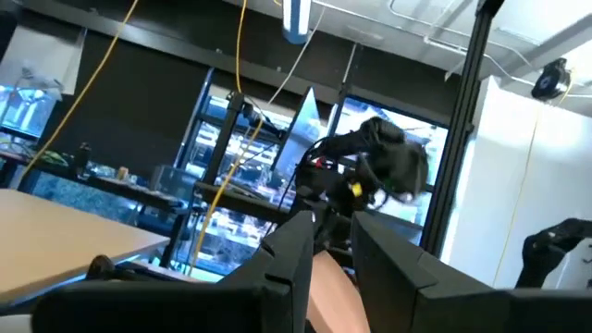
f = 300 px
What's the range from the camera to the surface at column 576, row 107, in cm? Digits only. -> 287
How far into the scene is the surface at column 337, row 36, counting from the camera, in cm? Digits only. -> 318
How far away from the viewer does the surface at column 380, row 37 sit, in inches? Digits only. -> 118
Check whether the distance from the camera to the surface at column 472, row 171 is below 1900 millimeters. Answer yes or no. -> no
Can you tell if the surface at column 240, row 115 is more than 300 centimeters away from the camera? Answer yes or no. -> no
